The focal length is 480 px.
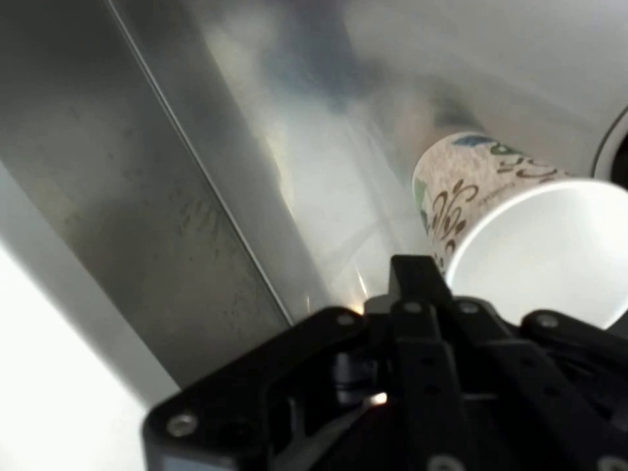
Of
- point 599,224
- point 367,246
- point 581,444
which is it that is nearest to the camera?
point 581,444

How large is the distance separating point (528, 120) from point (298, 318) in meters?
0.200

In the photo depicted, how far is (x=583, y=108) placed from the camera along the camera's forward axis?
0.282 metres

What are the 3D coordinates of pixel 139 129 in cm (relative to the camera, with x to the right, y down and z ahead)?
(-8.0, -4.9, 22.4)

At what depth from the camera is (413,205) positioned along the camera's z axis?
0.308 metres

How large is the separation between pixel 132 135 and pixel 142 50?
0.228ft

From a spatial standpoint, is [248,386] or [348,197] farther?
[348,197]

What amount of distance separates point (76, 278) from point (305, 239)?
7.46 inches

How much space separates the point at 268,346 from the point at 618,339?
83mm

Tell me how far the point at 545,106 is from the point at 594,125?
3.5 centimetres

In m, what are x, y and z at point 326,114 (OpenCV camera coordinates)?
(0.007, -0.070, 0.277)

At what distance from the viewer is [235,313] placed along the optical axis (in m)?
0.254

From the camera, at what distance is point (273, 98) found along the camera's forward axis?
271mm

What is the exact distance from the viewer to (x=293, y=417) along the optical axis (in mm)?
103

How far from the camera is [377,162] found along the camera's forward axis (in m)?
0.292

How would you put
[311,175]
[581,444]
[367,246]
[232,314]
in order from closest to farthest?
[581,444]
[232,314]
[311,175]
[367,246]

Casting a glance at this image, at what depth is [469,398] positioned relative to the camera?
9.7 centimetres

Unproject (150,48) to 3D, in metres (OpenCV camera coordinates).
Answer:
(-0.086, -0.099, 0.256)

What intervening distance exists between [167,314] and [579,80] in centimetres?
25.6

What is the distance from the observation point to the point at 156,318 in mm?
171

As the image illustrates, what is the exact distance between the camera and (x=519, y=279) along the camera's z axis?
21.1 cm

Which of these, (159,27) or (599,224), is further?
(159,27)

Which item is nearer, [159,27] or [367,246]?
[159,27]
